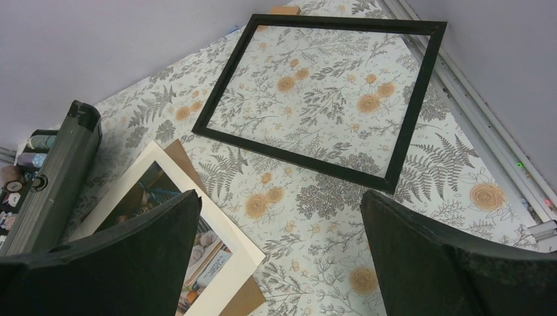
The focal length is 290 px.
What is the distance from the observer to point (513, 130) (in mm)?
426

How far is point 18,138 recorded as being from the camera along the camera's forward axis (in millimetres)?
854

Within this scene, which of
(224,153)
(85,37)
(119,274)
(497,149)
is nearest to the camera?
(119,274)

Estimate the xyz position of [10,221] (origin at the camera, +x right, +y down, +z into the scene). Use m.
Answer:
(-0.651, 0.145, 0.678)

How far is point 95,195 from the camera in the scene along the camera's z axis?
682 mm

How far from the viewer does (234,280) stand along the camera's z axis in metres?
0.487

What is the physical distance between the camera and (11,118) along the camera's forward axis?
2.573ft

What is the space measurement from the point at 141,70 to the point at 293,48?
1.394 ft

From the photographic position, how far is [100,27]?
636 millimetres

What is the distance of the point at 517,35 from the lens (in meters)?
0.362

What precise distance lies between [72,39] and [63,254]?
77.2 cm

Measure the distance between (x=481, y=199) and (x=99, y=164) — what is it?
815mm

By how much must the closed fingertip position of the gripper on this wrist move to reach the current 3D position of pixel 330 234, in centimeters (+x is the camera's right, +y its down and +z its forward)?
(8.0, 10.1, 31.3)

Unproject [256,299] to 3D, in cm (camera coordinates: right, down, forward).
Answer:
(-4.0, 22.7, 46.4)

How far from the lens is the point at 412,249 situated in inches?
3.60

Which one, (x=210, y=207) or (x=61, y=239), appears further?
(x=61, y=239)

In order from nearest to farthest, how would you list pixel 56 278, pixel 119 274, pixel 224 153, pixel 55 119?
1. pixel 56 278
2. pixel 119 274
3. pixel 224 153
4. pixel 55 119

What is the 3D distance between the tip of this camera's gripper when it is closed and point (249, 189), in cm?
39.9

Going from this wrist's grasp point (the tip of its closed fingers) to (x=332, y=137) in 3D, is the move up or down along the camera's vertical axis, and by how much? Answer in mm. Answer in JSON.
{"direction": "up", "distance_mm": 61}

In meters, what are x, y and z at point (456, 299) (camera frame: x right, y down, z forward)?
(0.043, 0.034, 0.069)

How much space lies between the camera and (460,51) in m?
0.484

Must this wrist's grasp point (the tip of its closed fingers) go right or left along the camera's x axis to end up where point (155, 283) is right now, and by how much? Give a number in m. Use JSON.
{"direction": "left", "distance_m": 0.043}

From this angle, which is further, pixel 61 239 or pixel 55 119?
pixel 55 119

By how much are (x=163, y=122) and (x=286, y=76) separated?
321 millimetres

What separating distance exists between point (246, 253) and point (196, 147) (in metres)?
0.264

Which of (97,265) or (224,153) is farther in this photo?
(224,153)

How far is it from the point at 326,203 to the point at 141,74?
24.80 inches
